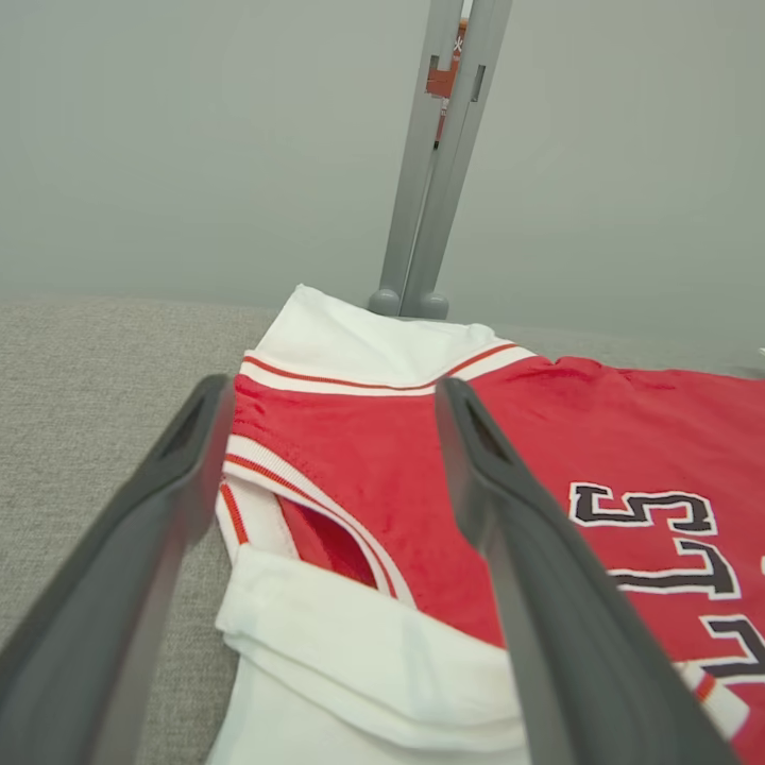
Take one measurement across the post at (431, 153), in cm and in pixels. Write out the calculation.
Physical span: about 7.3 cm
Edge pixels: (404, 148), (469, 161)
Span in the image = sqrt((469 - 404)^2 + (161 - 148)^2) = 66 px
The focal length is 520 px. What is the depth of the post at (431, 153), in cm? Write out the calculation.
Depth = focal length * physical span / span in the image = 520 * 7.3 / 66 = 57.5 cm
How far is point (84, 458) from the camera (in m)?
0.21
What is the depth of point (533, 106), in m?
0.54
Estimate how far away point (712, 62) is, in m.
0.51
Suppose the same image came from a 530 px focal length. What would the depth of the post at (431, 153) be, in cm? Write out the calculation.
Depth = focal length * physical span / span in the image = 530 * 7.3 / 66 = 58.6 cm
